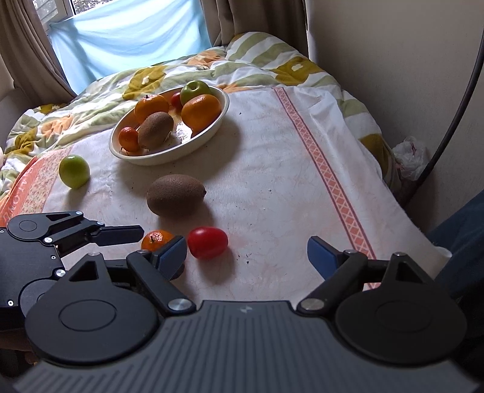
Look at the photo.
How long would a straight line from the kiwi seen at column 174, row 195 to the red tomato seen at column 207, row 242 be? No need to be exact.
My estimate is 6 cm.
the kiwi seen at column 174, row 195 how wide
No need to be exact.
Best guess: 4 cm.
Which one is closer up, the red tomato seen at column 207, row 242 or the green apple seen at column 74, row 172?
The red tomato, I think.
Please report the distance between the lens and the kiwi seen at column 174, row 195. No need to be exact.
About 22 cm.
